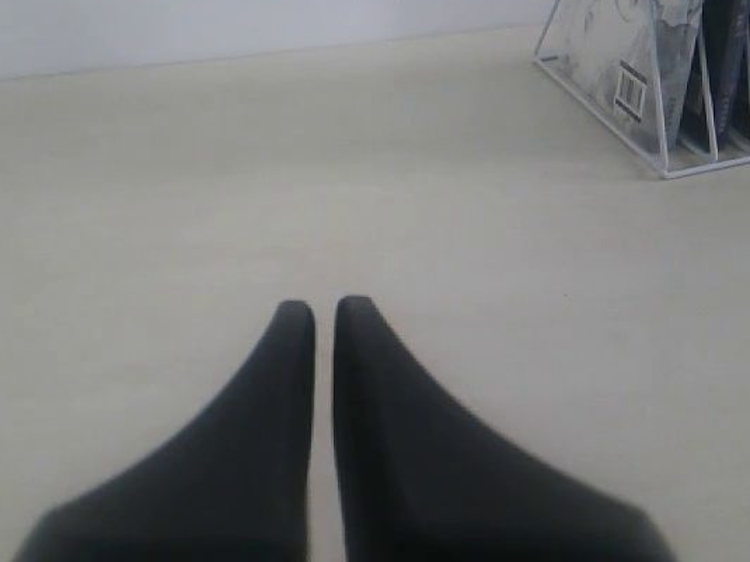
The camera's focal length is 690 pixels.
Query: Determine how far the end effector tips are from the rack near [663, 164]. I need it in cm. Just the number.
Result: 40.9
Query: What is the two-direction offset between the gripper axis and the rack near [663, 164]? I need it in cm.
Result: right by 22.2, down by 7.0
